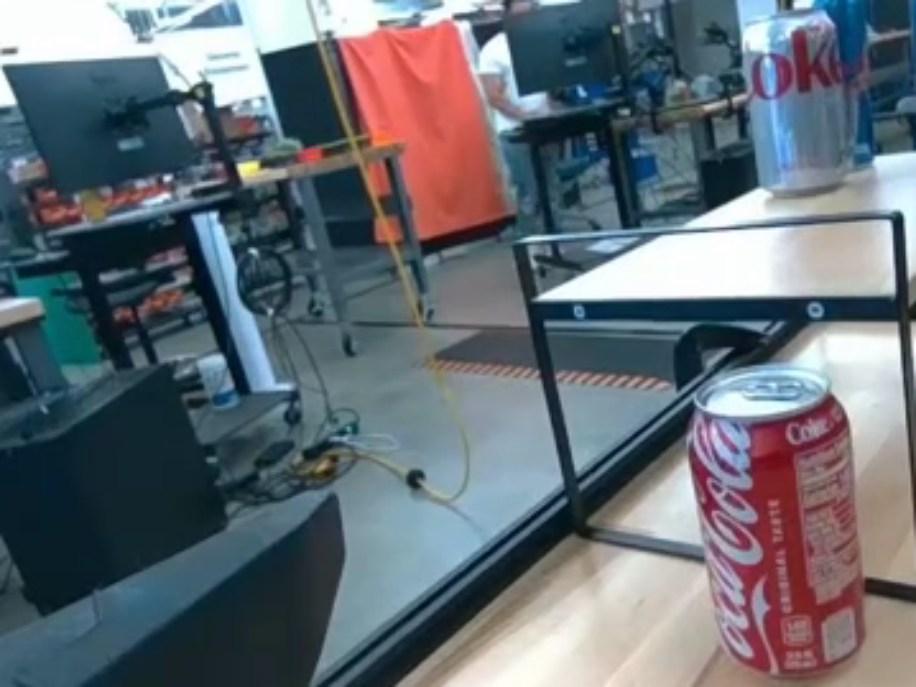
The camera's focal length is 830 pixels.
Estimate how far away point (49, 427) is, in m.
2.161
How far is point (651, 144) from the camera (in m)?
4.985
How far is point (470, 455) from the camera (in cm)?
284.2
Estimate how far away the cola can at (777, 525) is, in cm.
34.3
